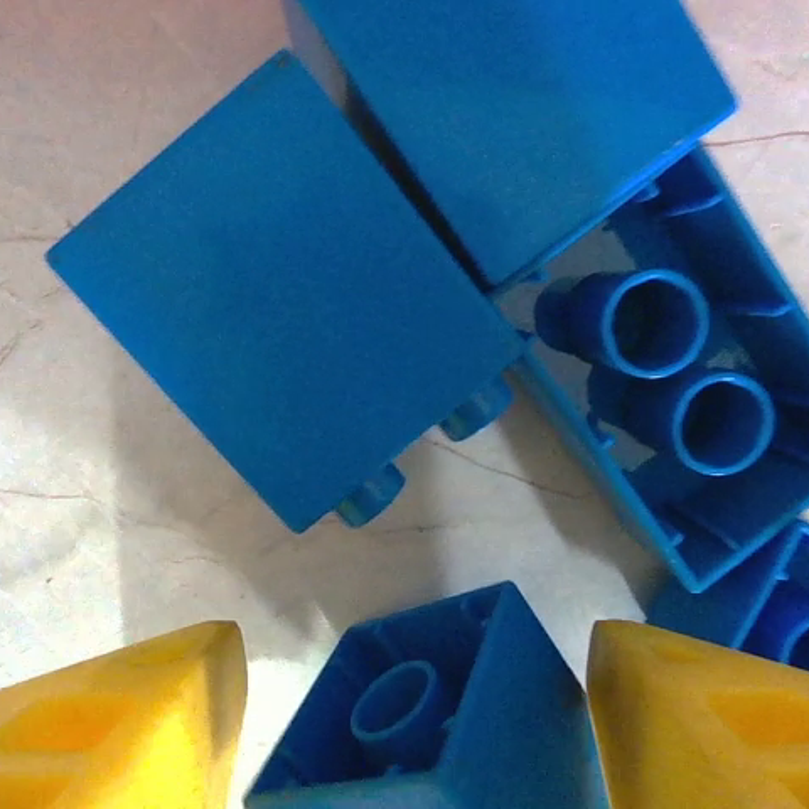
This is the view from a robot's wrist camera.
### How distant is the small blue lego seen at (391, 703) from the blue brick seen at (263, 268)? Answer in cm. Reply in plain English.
The segment joining the blue brick seen at (263, 268) and the small blue lego seen at (391, 703) has a length of 5.7 centimeters.

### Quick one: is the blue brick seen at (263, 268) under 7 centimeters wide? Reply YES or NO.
YES

